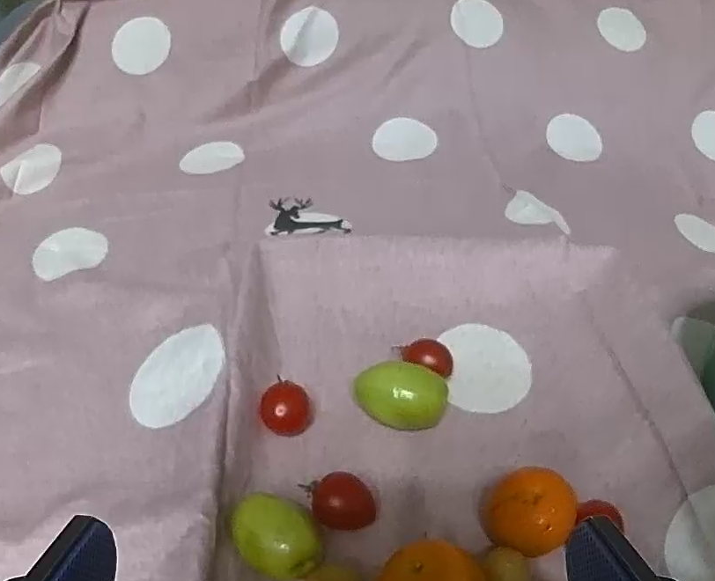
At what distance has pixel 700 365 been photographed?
0.320 metres

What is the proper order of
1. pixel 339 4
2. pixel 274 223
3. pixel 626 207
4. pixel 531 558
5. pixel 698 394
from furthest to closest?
pixel 339 4 > pixel 626 207 > pixel 274 223 > pixel 698 394 > pixel 531 558

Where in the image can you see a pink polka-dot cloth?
(348, 130)

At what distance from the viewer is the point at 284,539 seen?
21.1cm

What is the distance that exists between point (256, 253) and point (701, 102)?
586mm

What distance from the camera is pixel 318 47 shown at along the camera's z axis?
570mm

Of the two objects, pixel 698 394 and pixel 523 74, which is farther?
pixel 523 74

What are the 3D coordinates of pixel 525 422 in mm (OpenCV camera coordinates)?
(98, 74, 297)

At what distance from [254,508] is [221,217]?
0.291 metres

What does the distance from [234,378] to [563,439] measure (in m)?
0.187

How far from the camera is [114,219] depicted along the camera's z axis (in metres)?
0.449

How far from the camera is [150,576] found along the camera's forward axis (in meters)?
0.202

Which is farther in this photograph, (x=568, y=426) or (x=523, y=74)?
(x=523, y=74)

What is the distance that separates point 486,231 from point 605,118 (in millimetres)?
297

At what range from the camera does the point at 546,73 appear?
59.1 cm

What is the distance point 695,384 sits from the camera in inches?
10.85

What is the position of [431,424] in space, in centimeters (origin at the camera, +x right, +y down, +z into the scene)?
(4.1, 7.2, 28.7)

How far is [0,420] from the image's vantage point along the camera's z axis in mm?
277
